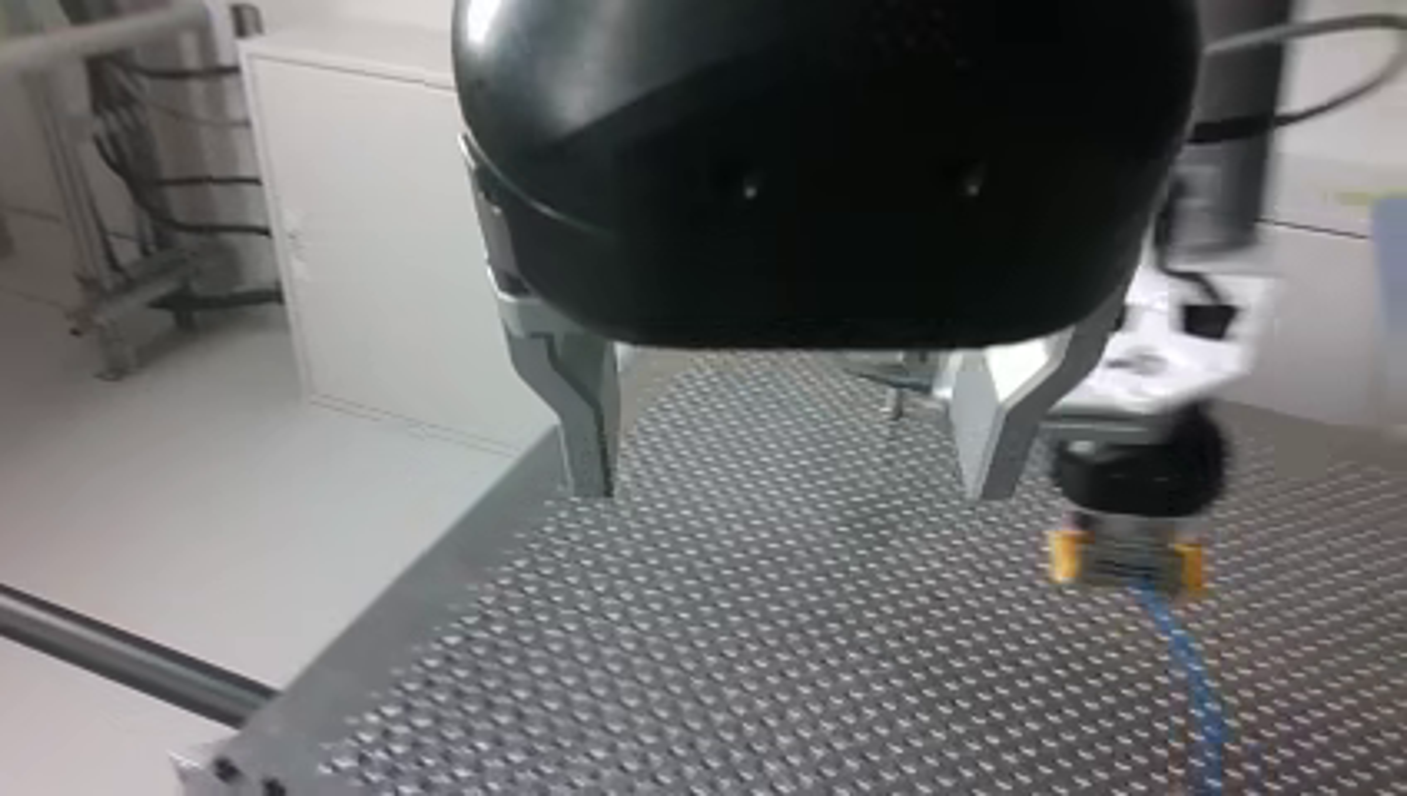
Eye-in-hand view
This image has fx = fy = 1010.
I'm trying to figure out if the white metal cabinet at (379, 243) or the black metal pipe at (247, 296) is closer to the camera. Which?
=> white metal cabinet
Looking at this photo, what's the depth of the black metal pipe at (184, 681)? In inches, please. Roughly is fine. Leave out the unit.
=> 24
